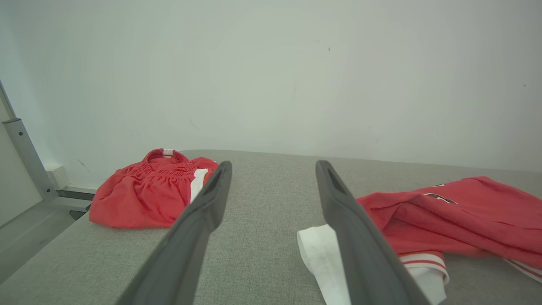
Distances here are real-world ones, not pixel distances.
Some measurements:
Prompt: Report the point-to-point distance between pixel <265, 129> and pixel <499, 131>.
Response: Roughly 700 mm.

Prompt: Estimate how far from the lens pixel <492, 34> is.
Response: Roughly 487 mm.

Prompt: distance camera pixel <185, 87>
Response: It's roughly 599 mm from the lens.

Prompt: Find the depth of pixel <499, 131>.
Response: 576 mm or so.

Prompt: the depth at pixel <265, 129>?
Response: About 631 mm from the camera.

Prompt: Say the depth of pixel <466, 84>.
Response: About 538 mm from the camera.

